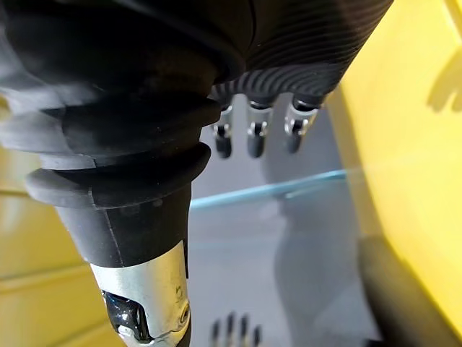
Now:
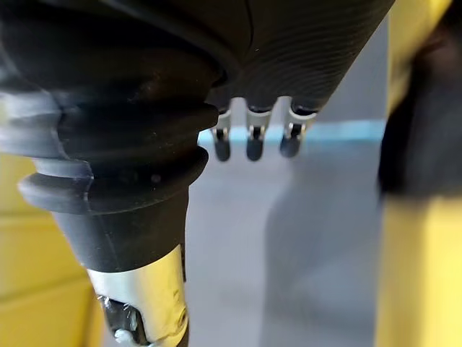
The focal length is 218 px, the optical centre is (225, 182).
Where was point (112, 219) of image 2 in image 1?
on the gripper
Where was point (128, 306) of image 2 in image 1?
on the gripper
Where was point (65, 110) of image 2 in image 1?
on the gripper
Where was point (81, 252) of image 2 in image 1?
on the gripper
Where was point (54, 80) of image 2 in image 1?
on the gripper
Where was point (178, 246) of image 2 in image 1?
on the gripper
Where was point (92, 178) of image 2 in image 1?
on the gripper
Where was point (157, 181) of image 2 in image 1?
on the gripper
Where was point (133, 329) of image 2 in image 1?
on the gripper
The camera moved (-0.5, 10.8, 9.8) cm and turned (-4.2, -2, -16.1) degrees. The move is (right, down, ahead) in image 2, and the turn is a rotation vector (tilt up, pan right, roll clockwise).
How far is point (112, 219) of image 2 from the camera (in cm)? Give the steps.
Match in image 1: it moves with the camera, so can't triangulate
Depth by eye ≈ 6.6 cm
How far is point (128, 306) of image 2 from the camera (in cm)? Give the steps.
Match in image 1: it moves with the camera, so can't triangulate
Depth by eye ≈ 8.2 cm
